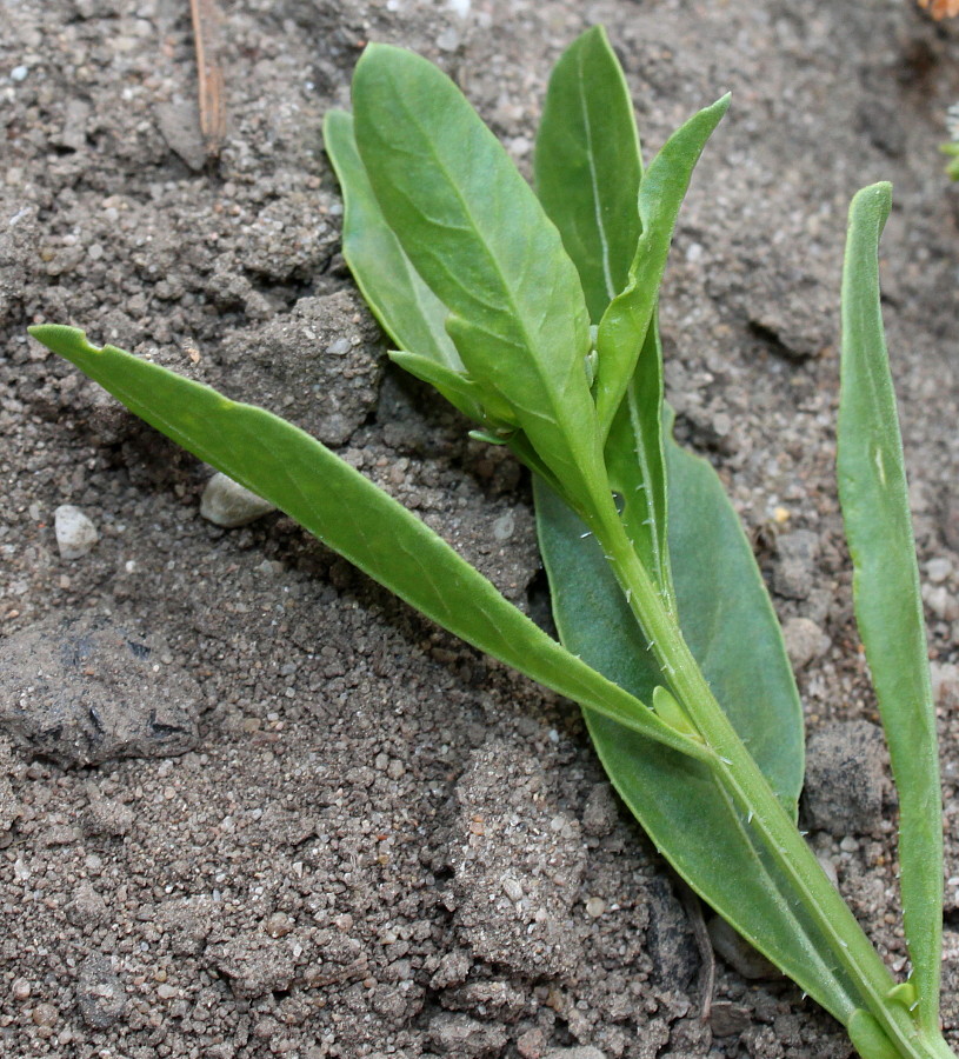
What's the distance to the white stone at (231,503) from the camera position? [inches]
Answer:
About 4.7 inches from the camera.
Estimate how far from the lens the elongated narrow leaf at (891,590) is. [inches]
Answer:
Depth: 4.4 inches.
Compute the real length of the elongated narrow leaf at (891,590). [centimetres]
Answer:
It's 5.7 centimetres long.
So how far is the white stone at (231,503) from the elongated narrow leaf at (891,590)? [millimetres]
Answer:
Estimated: 47 millimetres.
